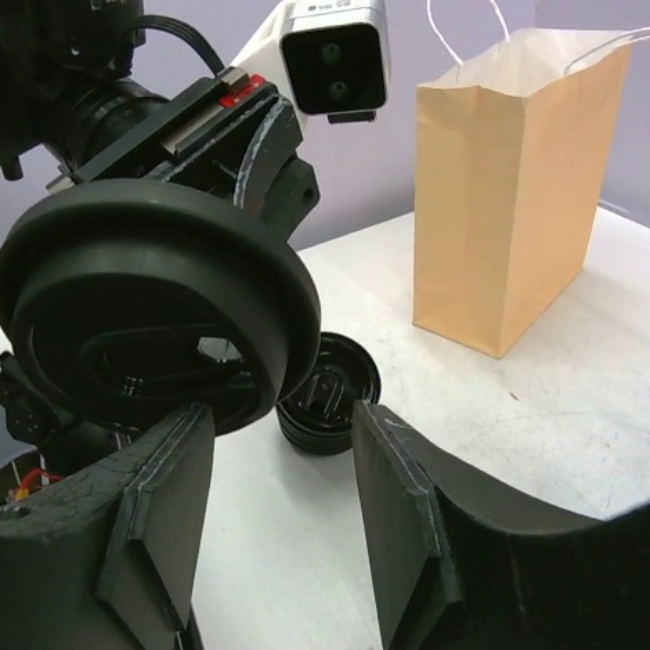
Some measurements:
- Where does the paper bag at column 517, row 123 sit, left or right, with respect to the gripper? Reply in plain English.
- Right, no doubt.
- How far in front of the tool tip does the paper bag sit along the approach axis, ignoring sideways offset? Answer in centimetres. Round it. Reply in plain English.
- Around 32 cm forward.
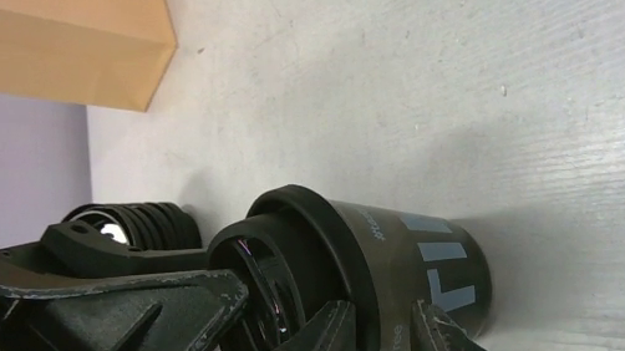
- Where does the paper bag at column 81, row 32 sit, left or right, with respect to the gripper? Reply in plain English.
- Left, no doubt.
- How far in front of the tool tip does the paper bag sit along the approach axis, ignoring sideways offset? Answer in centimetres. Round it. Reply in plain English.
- Around 33 cm forward.
